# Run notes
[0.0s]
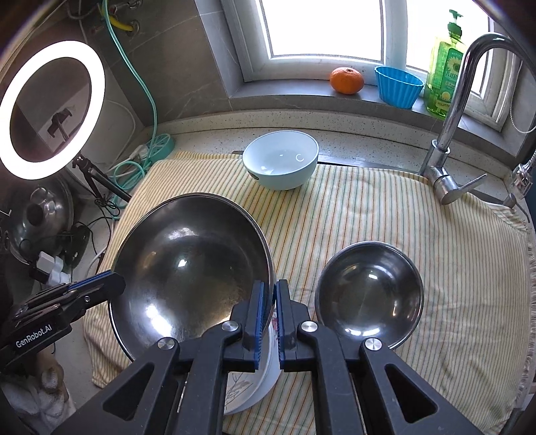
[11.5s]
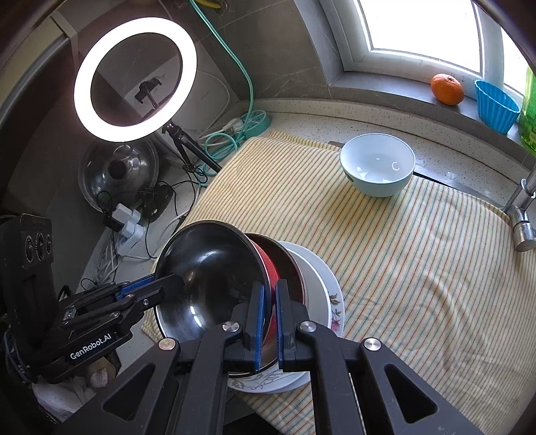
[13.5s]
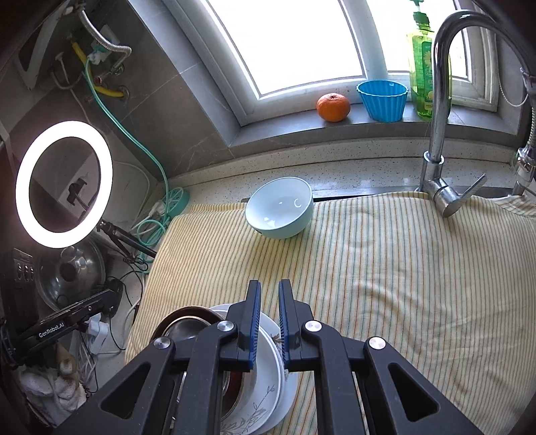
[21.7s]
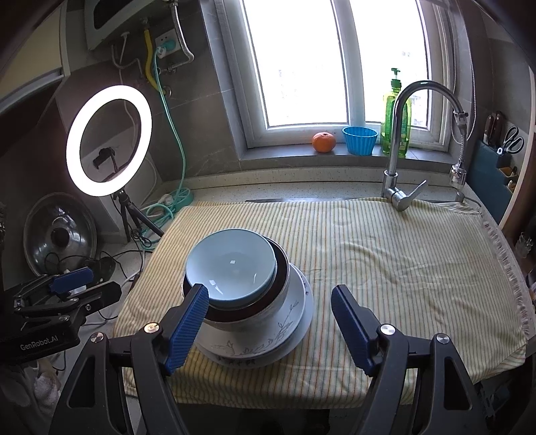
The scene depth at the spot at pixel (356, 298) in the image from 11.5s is 23 centimeters.
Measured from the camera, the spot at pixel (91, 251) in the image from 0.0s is 38 centimeters away.
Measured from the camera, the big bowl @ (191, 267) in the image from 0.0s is 17 centimeters away.
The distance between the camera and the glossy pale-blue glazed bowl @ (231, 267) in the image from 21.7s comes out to 24 centimeters.
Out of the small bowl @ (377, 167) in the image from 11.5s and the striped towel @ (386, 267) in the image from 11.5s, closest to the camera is the striped towel.
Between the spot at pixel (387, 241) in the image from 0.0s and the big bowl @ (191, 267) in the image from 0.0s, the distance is 24 centimeters.
